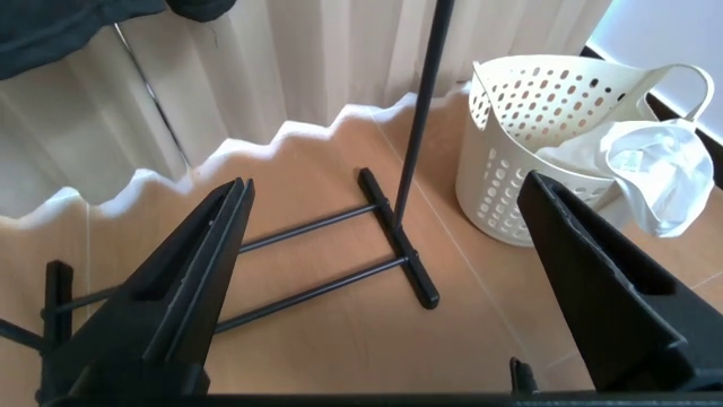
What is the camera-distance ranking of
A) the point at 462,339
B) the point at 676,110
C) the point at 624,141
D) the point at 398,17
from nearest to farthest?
the point at 624,141 < the point at 462,339 < the point at 398,17 < the point at 676,110

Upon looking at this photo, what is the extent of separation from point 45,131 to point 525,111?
1.108 meters

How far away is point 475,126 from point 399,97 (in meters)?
0.468

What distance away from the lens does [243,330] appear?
0.780 meters

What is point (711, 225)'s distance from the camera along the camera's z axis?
3.216ft

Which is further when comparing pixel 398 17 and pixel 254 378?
pixel 398 17

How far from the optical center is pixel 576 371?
29.79 inches

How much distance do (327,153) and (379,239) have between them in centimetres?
32.2

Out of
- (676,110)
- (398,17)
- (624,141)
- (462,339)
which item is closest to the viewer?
(624,141)

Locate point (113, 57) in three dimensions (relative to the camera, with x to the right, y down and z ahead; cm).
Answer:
(-45.3, -27.3, 67.8)

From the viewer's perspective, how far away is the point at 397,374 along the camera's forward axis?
741mm

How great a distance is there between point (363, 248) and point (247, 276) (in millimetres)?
278

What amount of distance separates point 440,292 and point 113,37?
828 millimetres

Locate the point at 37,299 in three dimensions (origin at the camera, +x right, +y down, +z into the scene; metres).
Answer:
(-0.704, 0.209, 0.805)

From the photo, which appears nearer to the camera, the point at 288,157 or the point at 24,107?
the point at 24,107

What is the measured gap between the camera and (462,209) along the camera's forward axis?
0.972 m

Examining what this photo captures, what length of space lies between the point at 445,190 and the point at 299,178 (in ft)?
1.327

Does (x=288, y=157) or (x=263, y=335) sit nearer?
(x=263, y=335)

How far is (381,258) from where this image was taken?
89.3cm

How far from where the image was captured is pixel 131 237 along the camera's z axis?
896 millimetres

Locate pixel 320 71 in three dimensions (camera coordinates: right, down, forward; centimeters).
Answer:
(-9.8, -34.4, 95.7)

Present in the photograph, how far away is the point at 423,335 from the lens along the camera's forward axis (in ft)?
2.593

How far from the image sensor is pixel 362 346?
2.531 ft
